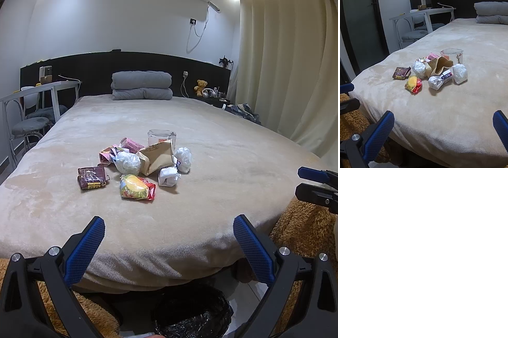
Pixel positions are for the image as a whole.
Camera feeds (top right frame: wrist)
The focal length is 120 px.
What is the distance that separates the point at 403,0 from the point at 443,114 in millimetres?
2350

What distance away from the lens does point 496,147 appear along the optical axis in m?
0.183

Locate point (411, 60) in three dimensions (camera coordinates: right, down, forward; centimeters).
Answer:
(-6.1, -10.8, 55.1)

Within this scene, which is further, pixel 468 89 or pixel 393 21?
pixel 393 21

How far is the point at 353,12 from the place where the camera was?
3.907ft

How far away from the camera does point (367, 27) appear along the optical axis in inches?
57.70

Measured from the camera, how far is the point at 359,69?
1.512 metres

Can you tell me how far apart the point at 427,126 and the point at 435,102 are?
0.068 meters

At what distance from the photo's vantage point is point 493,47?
1.661 feet

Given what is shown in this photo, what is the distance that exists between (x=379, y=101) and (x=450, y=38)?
0.619m

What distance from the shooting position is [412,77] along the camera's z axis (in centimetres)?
37.7

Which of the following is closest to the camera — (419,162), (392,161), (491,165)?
(491,165)

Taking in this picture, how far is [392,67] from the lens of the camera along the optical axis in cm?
53.1

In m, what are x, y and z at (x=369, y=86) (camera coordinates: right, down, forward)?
(-0.209, 0.009, 0.428)

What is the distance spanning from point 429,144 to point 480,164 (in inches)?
5.32

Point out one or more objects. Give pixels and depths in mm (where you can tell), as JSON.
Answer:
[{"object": "dark door", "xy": [359, 7], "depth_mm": 1239}, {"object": "brown wrapper", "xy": [401, 72], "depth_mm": 423}, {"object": "yellow-red snack bag", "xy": [413, 84], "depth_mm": 353}, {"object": "clear cup", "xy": [452, 53]}, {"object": "brown paper bag", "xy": [440, 66], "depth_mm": 336}]

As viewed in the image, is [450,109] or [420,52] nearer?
[450,109]

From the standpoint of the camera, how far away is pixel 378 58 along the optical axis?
69.56 inches
